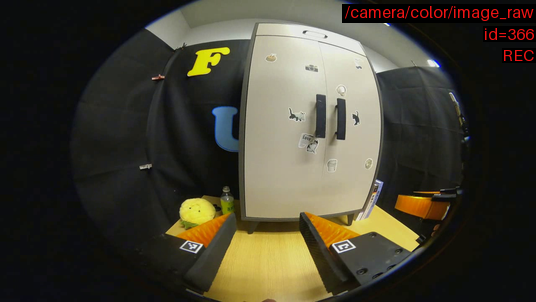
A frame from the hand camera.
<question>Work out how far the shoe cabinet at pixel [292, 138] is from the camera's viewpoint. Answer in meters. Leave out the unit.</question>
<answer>0.359</answer>
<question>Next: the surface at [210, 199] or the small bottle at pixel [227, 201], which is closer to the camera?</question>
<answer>small bottle at pixel [227, 201]</answer>
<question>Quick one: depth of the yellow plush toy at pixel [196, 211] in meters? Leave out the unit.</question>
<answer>0.456</answer>
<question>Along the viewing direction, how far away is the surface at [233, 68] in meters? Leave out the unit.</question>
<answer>0.701</answer>
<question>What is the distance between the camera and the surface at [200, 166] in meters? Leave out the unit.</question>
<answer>0.772</answer>
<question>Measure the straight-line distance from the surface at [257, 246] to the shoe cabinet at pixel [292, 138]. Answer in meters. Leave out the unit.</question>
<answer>0.456</answer>
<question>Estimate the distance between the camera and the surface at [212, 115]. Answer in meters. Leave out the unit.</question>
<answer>0.736</answer>
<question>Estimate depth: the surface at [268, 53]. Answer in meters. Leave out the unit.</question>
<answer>0.322</answer>
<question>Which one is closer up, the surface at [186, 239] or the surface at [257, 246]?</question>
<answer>surface at [186, 239]</answer>
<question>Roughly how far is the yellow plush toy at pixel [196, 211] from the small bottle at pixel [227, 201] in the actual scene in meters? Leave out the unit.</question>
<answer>0.147</answer>
